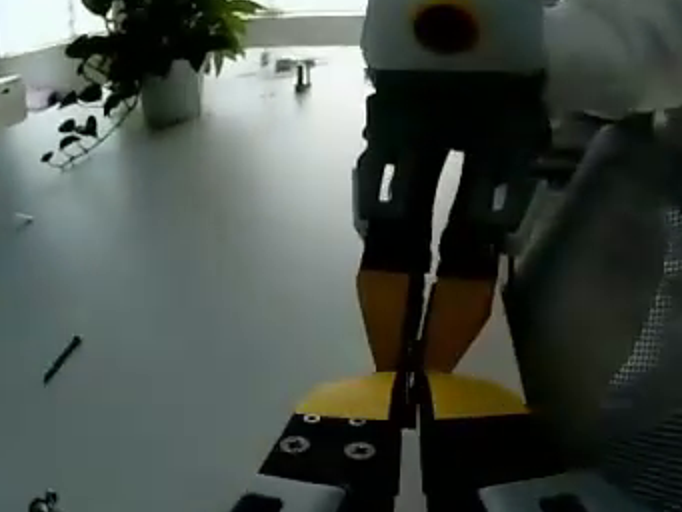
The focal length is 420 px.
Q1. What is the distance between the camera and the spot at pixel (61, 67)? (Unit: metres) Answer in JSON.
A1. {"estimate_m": 2.687}

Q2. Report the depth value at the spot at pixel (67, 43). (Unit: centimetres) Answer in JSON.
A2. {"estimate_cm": 254.9}

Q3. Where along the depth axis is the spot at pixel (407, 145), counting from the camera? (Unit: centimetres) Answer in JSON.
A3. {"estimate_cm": 16.9}

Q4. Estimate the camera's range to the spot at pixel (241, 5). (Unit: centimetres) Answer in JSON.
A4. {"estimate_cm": 67.7}

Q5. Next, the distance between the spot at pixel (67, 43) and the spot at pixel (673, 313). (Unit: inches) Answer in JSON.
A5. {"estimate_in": 148.1}

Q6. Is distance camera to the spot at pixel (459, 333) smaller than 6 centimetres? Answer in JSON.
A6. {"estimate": false}

